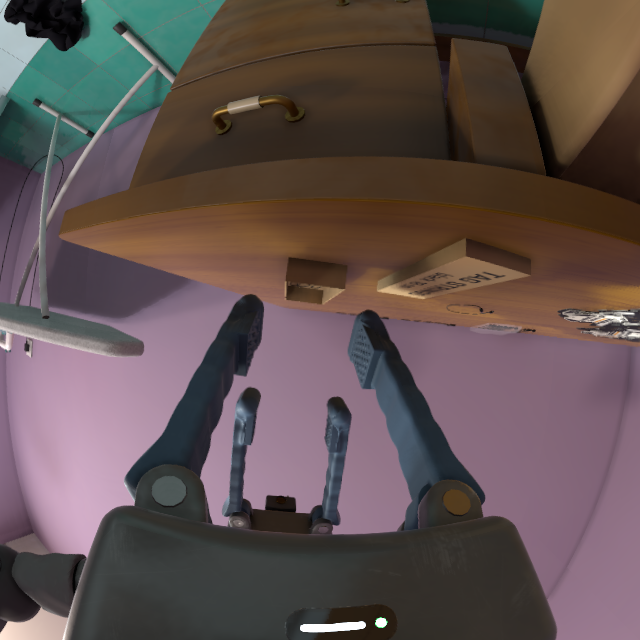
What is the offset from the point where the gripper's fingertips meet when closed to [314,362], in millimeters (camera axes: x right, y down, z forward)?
(-4, 80, 419)

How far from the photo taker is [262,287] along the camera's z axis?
0.326 m

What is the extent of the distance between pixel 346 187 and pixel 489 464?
2.005 feet

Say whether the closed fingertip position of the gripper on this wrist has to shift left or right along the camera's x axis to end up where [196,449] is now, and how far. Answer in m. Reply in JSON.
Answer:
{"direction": "left", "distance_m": 0.030}

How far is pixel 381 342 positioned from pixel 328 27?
0.251m

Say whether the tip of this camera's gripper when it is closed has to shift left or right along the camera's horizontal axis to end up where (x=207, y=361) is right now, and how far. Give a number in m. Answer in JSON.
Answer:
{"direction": "left", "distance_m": 0.038}

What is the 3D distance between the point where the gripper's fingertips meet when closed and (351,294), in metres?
0.132

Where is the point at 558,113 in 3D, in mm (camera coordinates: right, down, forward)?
(94, -82, 71)

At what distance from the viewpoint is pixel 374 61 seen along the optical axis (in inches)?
5.78

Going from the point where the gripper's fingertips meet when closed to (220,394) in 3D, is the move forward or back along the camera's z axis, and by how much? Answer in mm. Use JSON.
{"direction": "back", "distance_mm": 68}

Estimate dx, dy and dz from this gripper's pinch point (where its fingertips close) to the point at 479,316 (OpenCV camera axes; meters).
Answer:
(0.203, -0.009, 0.154)

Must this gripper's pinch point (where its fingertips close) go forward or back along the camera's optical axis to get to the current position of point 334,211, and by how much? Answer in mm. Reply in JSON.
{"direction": "back", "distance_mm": 76}

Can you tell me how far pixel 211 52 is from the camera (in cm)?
19.3

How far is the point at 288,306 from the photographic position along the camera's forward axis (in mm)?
549

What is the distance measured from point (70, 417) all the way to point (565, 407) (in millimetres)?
1544

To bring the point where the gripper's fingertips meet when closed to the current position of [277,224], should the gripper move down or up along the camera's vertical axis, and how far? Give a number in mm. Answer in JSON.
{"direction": "up", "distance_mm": 45}

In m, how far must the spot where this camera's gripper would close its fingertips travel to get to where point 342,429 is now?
0.094

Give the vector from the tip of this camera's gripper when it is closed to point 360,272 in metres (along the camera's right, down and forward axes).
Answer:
(0.034, -0.036, 0.017)

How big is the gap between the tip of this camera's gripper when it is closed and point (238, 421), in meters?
0.097

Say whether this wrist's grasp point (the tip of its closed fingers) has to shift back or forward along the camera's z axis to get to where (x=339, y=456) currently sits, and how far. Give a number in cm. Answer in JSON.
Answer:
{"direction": "forward", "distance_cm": 4.7}
